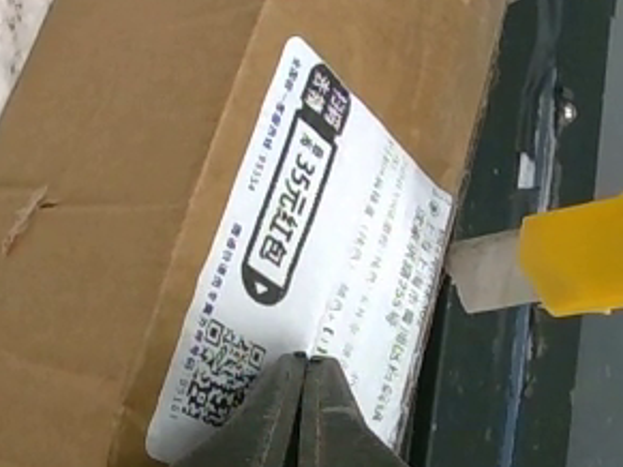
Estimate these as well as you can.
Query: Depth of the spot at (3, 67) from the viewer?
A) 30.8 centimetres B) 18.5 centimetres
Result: B
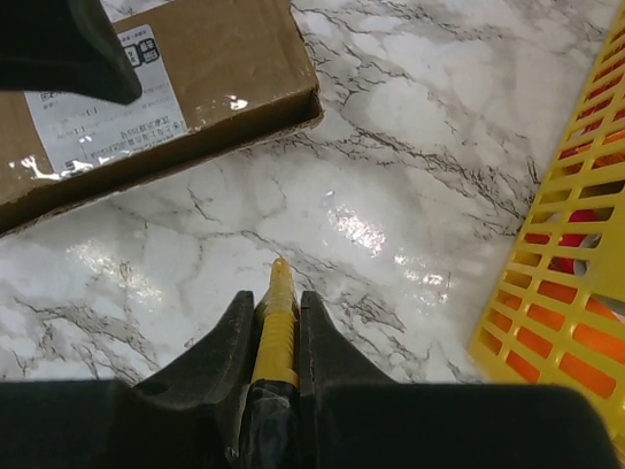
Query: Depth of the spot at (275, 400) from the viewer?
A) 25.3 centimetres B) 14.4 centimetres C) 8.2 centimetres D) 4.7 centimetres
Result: C
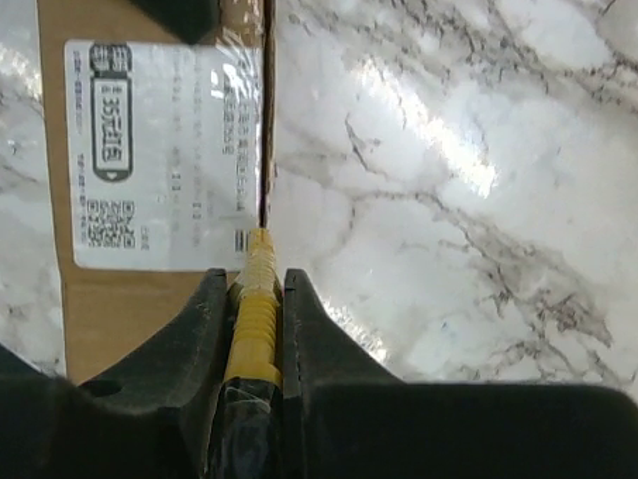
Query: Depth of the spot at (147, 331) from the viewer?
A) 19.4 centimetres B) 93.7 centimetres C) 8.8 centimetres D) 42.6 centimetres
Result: A
